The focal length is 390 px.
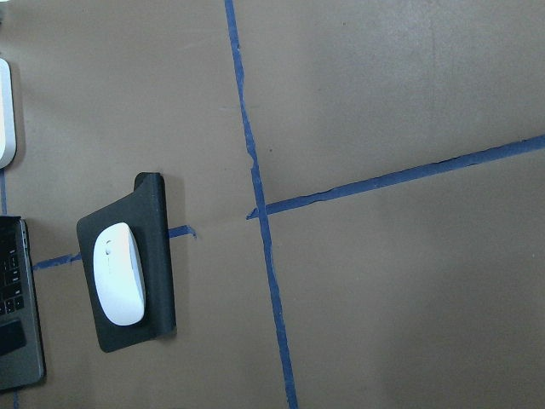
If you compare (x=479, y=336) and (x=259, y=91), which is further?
(x=259, y=91)

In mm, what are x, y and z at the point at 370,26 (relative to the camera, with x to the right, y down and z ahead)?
(90, -162, 362)

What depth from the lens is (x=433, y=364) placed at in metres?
0.32

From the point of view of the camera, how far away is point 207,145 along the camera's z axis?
1.394 ft

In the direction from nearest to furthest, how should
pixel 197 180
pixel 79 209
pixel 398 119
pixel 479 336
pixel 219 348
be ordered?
pixel 479 336
pixel 398 119
pixel 219 348
pixel 197 180
pixel 79 209

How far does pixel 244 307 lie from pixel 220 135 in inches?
7.06

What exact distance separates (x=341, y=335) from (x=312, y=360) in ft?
0.12

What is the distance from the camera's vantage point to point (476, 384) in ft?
1.00

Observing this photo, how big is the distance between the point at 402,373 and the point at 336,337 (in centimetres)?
6.0

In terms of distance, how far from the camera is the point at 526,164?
30.3 centimetres

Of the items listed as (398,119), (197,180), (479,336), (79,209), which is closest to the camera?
(479,336)

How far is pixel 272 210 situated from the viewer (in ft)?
1.27

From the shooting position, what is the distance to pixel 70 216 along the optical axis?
502 millimetres

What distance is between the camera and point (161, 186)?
0.43 m

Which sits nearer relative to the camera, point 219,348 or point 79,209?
point 219,348

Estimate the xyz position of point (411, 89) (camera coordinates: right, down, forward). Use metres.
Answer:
(0.120, -0.099, 0.343)

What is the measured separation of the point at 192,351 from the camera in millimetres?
410

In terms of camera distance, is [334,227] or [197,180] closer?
[334,227]

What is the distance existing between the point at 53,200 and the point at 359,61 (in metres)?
0.42

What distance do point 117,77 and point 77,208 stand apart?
0.562ft

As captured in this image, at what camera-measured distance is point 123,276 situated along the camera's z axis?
42.3 centimetres

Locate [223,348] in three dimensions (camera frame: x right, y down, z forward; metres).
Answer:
(-0.050, 0.147, 0.396)

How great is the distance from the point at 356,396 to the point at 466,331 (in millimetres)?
108
